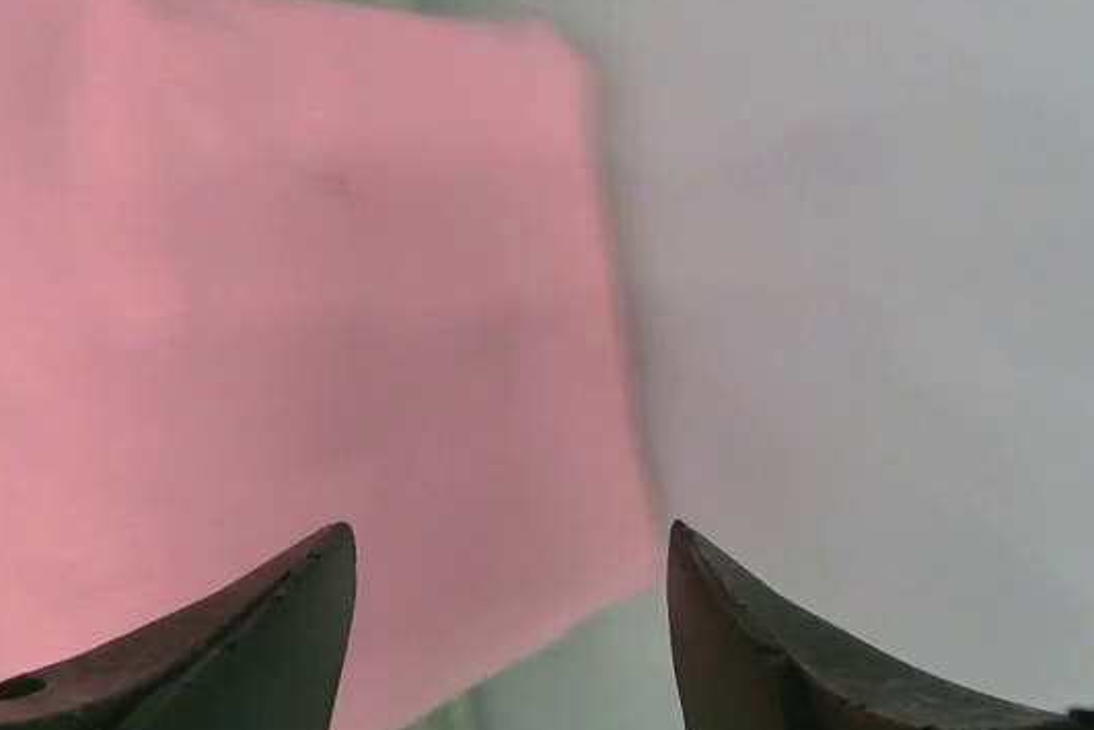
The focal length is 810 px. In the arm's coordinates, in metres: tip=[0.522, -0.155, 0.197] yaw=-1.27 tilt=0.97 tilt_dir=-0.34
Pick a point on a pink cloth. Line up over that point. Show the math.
Pink cloth: pixel (235, 272)
Going straight down, the gripper lands at: (263, 463)
Error right in the picture ≈ -0.004 m
Error up in the picture ≈ 0.055 m
Picture right, in the arm's axes = (cos(yaw), sin(yaw)) = (cos(-1.27), sin(-1.27)) = (0.296, -0.955)
Picture up, in the arm's axes = (-sin(yaw), cos(yaw)) = (0.955, 0.296)
Move = error right · picture right + error up · picture up = -0.004 · (0.296, -0.955) + 0.055 · (0.955, 0.296) = (0.051, 0.020) m
Goal = tip + move = (0.522, -0.155) + (0.051, 0.020) = (0.573, -0.135) m
Distance to move = √(0.051² + 0.020²) = 0.055 m
Lined up before moving (within 0.02 m)? 0.055 ≥ 0.02, so no
